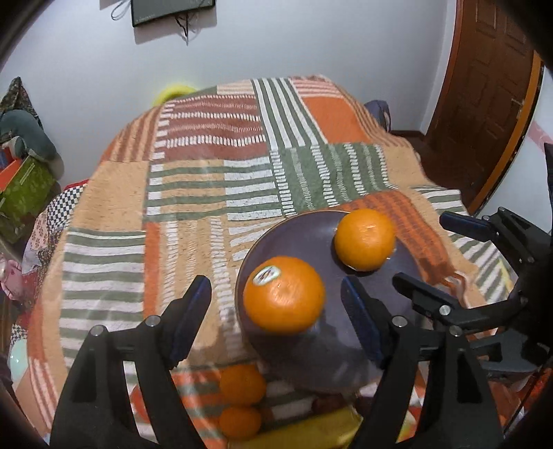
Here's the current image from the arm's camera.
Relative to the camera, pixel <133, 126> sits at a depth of 29.8 centimeters.
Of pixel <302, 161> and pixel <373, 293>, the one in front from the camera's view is pixel <373, 293>.
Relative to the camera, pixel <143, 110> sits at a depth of 85.9 centimeters.
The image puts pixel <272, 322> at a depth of 14.8 centimeters.
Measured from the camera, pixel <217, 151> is 32.2 centimeters away.
